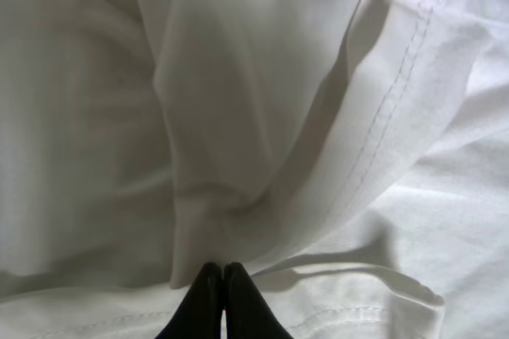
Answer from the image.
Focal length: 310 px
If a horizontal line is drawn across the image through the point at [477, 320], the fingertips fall above it.
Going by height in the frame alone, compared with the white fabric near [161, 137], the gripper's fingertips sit lower.
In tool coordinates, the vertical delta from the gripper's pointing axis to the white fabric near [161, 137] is 3.6 centimetres up.
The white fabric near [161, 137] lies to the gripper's left.
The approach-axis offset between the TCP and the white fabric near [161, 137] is 3.0 centimetres.
